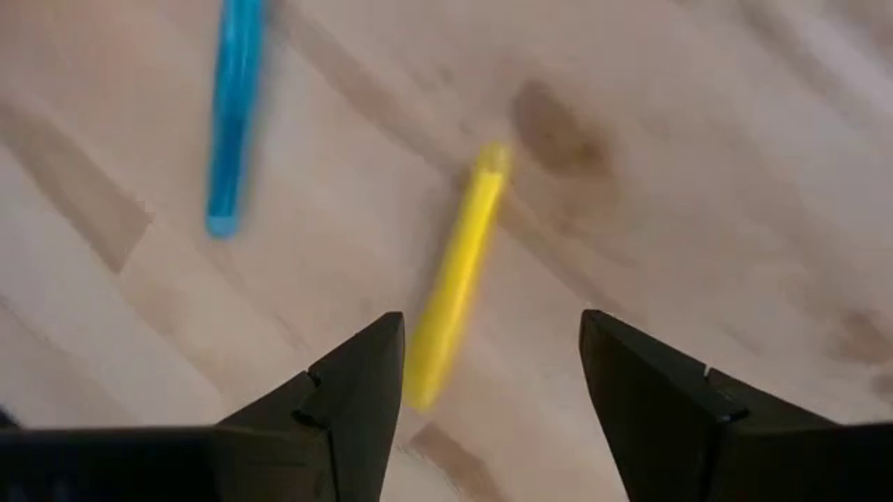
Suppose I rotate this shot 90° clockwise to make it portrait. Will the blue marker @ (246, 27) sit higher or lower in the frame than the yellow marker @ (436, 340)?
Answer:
higher
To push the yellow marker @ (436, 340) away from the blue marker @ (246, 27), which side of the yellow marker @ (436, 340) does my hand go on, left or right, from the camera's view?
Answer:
left
